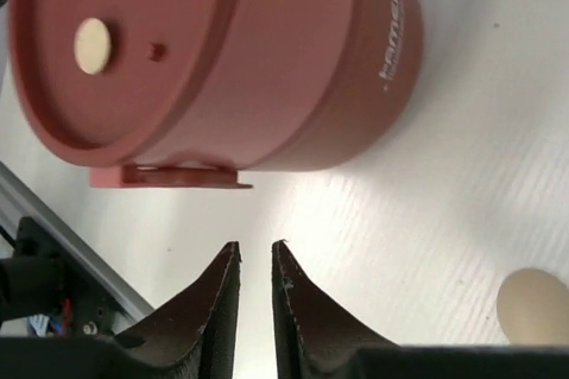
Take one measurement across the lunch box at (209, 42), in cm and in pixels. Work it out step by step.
Physical span ≈ 20.4 cm
Opposite edges: (10, 42), (424, 42)
Apparent span = 424 − 10 = 414 px
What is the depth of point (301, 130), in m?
0.20
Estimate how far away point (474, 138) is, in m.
0.24
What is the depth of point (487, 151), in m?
0.24
